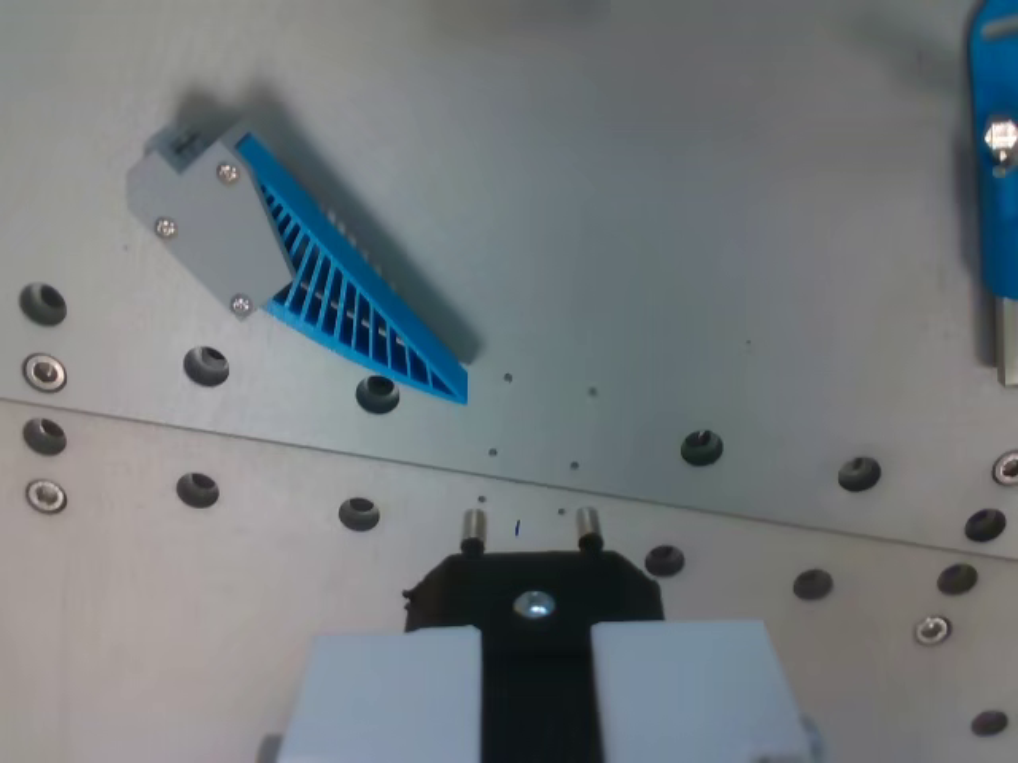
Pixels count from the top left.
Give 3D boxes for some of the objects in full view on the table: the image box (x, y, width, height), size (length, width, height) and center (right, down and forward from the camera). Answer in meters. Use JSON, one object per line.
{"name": "blue plastic bracket", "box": [235, 134, 233, 270], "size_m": [0.120, 0.036, 0.033], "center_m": [-0.065, -0.036, 0.367]}

